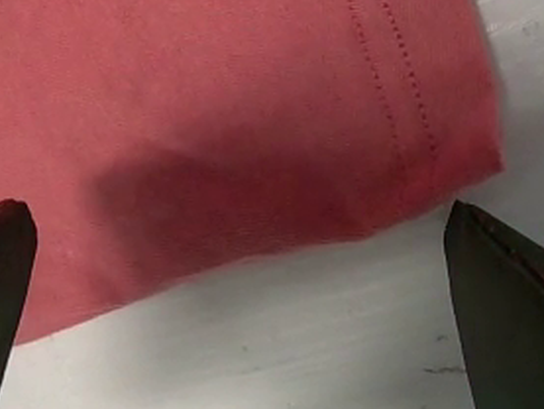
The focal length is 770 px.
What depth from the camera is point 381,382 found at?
17.4 centimetres

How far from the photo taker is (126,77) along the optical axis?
0.158 meters

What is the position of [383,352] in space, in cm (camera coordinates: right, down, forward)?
(2.4, 3.2, 17.0)

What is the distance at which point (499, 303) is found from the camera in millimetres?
121

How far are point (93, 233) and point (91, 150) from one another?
0.020 metres

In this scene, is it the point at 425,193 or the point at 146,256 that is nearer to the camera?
the point at 425,193

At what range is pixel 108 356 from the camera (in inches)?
7.58

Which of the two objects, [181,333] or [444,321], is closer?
[444,321]

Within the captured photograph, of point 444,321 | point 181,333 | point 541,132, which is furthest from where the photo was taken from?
point 181,333

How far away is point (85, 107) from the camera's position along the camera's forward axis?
16.4cm

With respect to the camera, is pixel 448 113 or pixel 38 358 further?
pixel 38 358

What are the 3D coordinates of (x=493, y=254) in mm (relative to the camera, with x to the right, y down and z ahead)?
(36, 8, 124)

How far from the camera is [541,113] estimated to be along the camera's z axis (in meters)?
0.139

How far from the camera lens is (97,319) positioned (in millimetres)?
189

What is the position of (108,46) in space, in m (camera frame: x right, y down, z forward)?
(-0.034, -0.033, 0.156)

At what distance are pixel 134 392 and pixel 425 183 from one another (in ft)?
0.307

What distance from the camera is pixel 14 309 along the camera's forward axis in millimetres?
142

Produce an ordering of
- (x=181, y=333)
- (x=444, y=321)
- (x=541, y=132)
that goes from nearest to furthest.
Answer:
(x=541, y=132), (x=444, y=321), (x=181, y=333)

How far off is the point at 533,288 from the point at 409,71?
0.051 metres

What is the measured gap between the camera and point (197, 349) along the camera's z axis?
0.184 meters

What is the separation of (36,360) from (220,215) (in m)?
0.071

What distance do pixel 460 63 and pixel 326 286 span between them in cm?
5.7
